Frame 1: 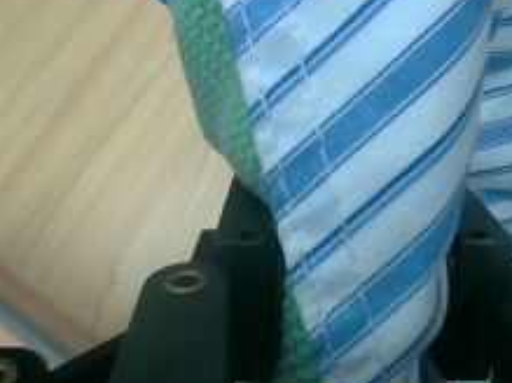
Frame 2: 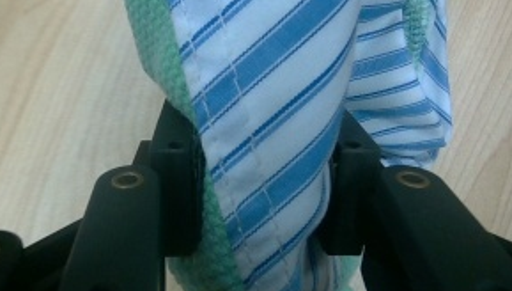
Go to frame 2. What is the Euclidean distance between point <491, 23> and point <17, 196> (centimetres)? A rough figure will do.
It's about 24cm.

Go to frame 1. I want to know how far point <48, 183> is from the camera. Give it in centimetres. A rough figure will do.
Looks like 33cm.

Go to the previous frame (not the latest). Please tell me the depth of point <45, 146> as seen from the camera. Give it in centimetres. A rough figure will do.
Point <45, 146> sits about 34cm away.

